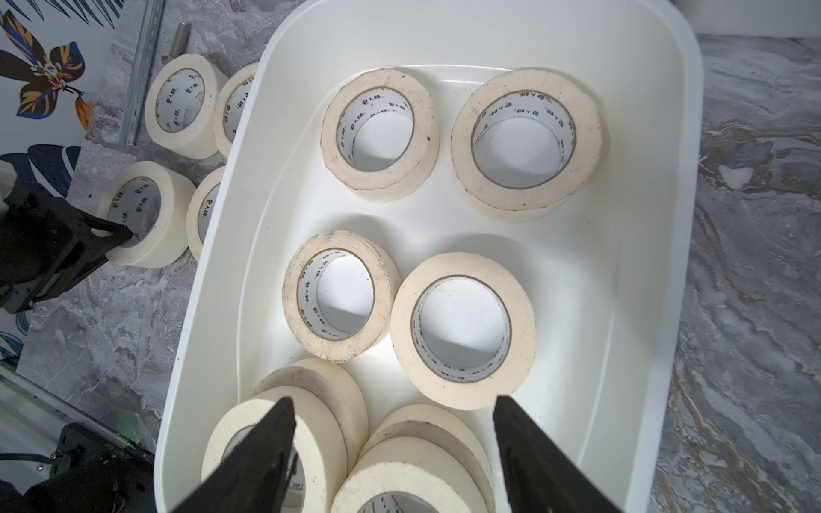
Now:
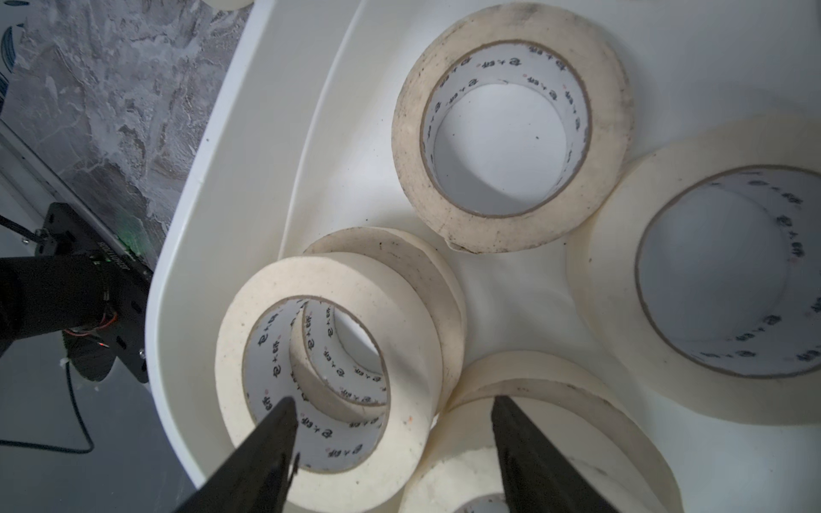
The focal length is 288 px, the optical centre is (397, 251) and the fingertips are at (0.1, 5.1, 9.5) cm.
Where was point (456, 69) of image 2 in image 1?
[306, 267]
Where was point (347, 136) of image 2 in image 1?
[265, 312]
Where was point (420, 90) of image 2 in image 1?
[292, 283]
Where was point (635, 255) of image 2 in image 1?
[411, 334]
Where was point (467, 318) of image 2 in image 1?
[363, 398]
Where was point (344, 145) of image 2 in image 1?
[265, 317]
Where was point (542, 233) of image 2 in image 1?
[369, 339]
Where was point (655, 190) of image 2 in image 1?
[407, 301]
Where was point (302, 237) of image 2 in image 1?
[251, 383]
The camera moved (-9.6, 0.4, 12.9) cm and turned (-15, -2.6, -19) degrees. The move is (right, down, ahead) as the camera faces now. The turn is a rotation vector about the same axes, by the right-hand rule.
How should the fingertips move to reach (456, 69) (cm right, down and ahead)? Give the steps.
In image 1: (306, 267)
Lens distortion: small
Without the rotation = (306, 267) rotated by (15, 2.6, 19) degrees = (330, 163)
Parallax in x = 330 - 456 = -126 px
Pixels from centre = 330 - 397 = -67 px
Depth = (focal length · move right - pixels from centre · move ahead) / parallax = (288 · (-9.6) - (-67) · 12.9) / (-126) = (-2764.8 - (-864.3)) / (-126) = -1900.5 / (-126) = 15.1 cm
Right of the camera ≈ 3.1 cm
Down from the camera ≈ -8.9 cm
Offset = (right, down, depth) - fingertips = (3.1, -8.9, 15.1) - (0.1, 5.1, 9.5) = (3.0, -14.0, 5.6) cm
Would the fingertips close on that exact spot? no
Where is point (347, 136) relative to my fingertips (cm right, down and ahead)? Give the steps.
In image 1: (265, 312)
Lens distortion: small
Without the rotation = (265, 312) rotated by (15, 2.6, 19) degrees = (280, 194)
Parallax in x = 280 - 347 = -67 px
Pixels from centre = 280 - 397 = -117 px
Depth = (focal length · move right - pixels from centre · move ahead) / parallax = (288 · (-9.6) - (-117) · 12.9) / (-67) = (-2764.8 - (-1509.3)) / (-67) = -1255.5 / (-67) = 18.7 cm
Right of the camera ≈ -3.3 cm
Down from the camera ≈ -7.0 cm
Offset = (right, down, depth) - fingertips = (-3.3, -7.0, 18.7) - (0.1, 5.1, 9.5) = (-3.4, -12.1, 9.2) cm
Would the fingertips close on that exact spot? no
